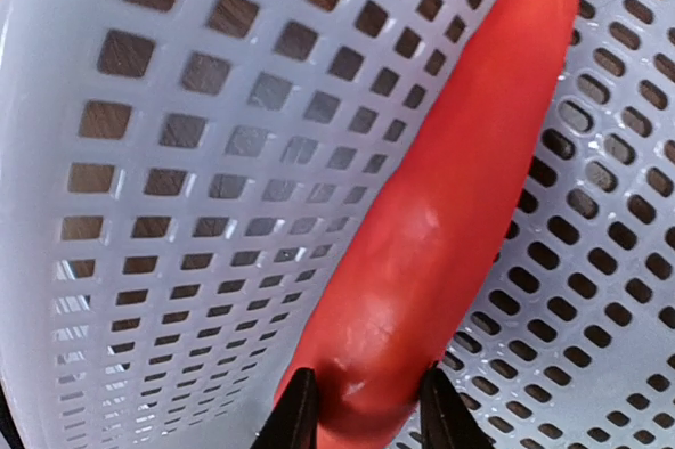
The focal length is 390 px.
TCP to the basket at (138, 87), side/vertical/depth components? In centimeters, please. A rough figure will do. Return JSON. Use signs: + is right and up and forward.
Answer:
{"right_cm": -4, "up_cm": 8, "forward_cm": -1}
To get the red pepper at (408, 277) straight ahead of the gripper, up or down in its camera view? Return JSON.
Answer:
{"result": "up"}
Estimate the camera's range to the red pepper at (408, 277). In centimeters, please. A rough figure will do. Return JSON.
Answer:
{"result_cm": 8}
